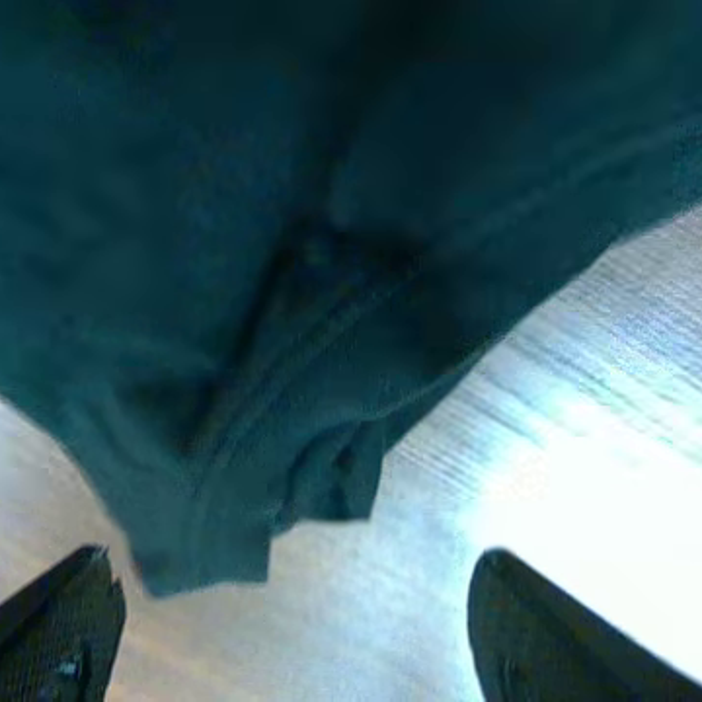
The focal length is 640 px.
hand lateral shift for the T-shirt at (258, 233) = left by 0.009 m
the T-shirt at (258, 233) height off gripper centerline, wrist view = up by 0.032 m
